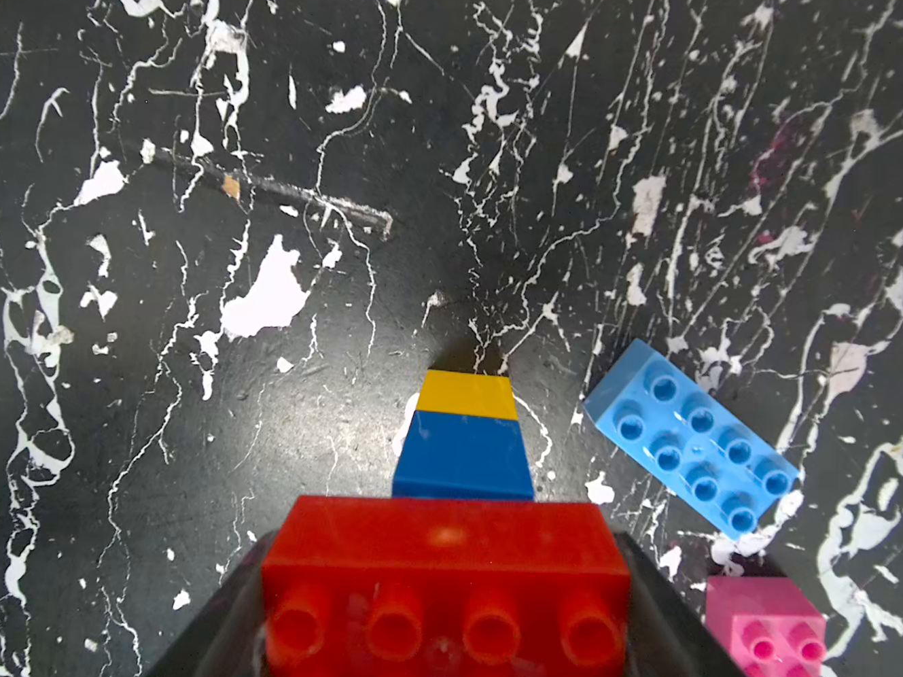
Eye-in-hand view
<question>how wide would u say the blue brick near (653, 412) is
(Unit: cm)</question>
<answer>3.1 cm</answer>
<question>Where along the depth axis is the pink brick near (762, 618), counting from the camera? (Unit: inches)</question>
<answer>6.4 in</answer>
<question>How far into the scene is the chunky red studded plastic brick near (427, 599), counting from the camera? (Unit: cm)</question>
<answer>7.9 cm</answer>
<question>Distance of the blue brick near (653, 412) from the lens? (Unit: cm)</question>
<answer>15.3 cm</answer>
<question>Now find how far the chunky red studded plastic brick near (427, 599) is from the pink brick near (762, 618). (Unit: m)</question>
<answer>0.155 m</answer>
